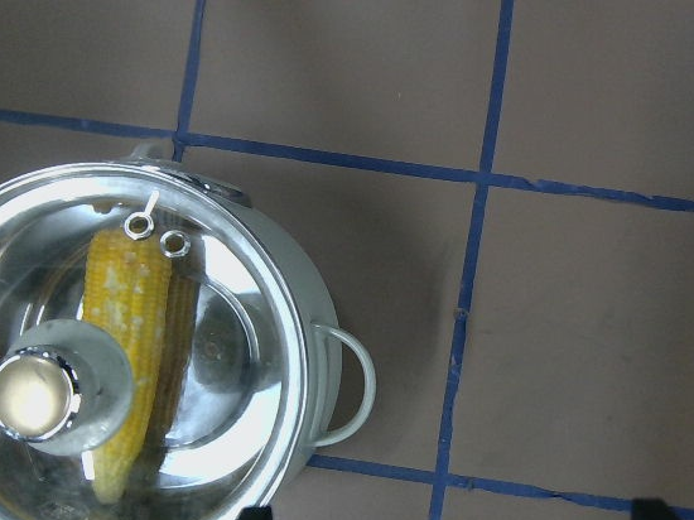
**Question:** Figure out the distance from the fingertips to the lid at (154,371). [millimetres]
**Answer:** Approximately 293 millimetres.

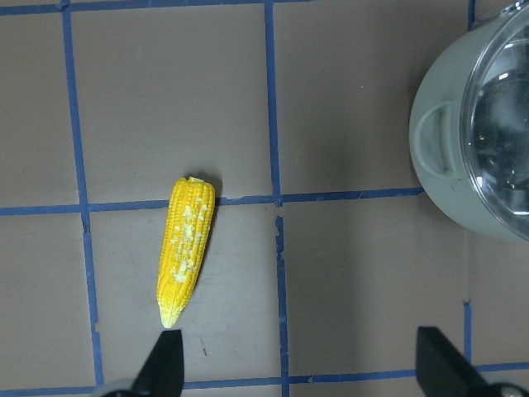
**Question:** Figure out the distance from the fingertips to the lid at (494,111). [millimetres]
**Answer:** Approximately 393 millimetres.

